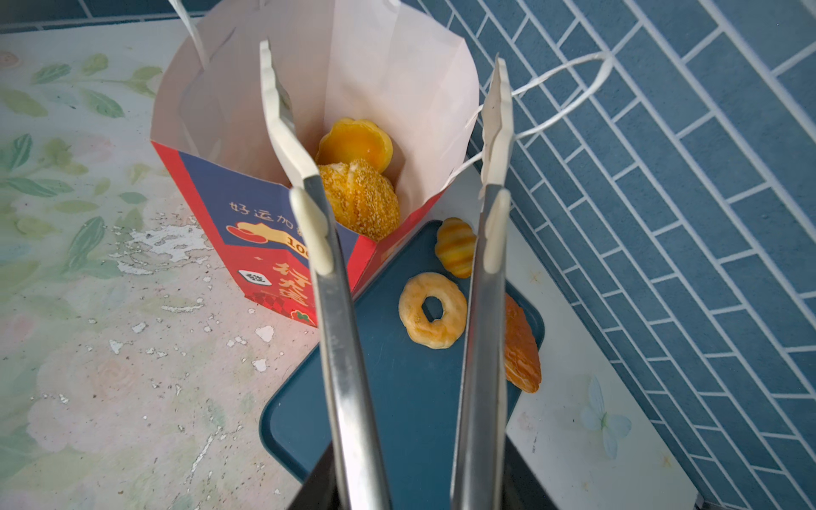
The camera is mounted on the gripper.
[request] If a scanner swept across the photo starting from its right edge, which would it reach first, the small pastry @ (355, 139) or the reddish-brown pastry @ (522, 365)?
[reply] the reddish-brown pastry
[request] If this image were projected onto a thin translucent screen, which side of the small pastry @ (355, 139) would the reddish-brown pastry @ (522, 365) seem to be on, right or left, to someone standing beside the projector?
[reply] right
